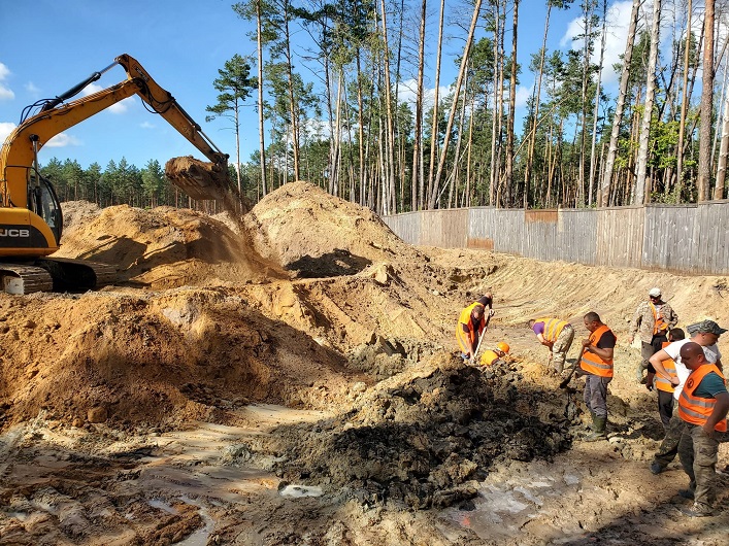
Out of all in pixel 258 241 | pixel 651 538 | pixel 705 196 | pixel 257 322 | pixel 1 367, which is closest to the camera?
pixel 651 538

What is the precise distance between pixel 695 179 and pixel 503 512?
31.5 m

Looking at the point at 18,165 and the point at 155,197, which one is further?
the point at 155,197

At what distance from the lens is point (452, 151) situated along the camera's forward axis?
52312 millimetres

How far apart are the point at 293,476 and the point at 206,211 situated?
61.8 feet

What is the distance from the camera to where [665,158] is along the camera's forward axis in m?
24.5

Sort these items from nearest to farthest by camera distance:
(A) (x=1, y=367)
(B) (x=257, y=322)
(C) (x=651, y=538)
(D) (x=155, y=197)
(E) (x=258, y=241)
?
(C) (x=651, y=538), (A) (x=1, y=367), (B) (x=257, y=322), (E) (x=258, y=241), (D) (x=155, y=197)

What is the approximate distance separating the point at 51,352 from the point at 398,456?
5164mm

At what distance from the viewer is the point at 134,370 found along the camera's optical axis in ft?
23.0

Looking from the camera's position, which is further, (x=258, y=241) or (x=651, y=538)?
(x=258, y=241)

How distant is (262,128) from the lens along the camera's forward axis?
74.4 feet

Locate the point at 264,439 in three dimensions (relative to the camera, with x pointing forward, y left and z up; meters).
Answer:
(6.02, 1.17, -1.95)

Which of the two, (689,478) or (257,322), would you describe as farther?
(257,322)

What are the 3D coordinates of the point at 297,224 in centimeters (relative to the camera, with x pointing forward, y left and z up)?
(1995, 260, 190)

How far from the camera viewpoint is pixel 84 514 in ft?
13.8

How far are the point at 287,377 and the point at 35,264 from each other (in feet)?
22.2

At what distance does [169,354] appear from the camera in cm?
768

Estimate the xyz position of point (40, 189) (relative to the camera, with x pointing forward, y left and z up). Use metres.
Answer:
(10.59, 6.67, 1.73)

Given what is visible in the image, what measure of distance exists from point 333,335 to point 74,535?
7.19 metres

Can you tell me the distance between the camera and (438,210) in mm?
23875

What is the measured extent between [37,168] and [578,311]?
12560 millimetres

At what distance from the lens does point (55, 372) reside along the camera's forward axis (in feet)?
21.7

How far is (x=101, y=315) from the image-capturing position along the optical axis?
775cm
